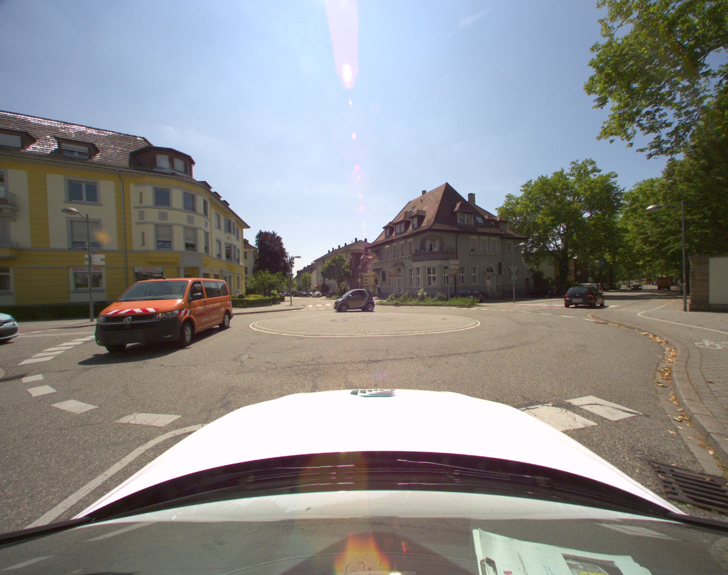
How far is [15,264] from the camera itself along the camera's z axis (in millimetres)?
18805

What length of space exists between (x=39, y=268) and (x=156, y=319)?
22.1 meters

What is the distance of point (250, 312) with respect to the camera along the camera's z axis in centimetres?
1901

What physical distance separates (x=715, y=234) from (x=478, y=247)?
67.9 feet

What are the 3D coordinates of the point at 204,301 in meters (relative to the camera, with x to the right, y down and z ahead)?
(-5.25, 0.50, 8.66)

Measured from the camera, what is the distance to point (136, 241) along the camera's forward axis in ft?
72.3

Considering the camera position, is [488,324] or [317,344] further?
[488,324]

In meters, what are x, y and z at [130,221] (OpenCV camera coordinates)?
(-19.15, -5.08, 21.86)

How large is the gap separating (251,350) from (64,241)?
24304 mm

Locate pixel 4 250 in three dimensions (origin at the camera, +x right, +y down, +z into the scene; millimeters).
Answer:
(-24071, -2329, 17979)

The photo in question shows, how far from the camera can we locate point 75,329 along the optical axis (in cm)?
1206

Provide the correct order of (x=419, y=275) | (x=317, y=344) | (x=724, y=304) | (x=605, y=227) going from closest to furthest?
(x=317, y=344)
(x=724, y=304)
(x=419, y=275)
(x=605, y=227)

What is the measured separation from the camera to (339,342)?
7.24 meters

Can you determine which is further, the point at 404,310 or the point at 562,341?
the point at 404,310

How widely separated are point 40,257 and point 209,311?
69.6ft

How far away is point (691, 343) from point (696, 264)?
1191 centimetres

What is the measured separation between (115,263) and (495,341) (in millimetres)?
27397

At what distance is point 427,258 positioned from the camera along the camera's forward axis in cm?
3137

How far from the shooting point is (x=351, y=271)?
180ft

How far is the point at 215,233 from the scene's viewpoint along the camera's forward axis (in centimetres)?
2999

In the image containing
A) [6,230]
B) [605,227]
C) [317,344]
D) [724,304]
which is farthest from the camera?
[605,227]

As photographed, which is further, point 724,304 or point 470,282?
point 470,282

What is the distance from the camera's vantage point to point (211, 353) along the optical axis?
255 inches
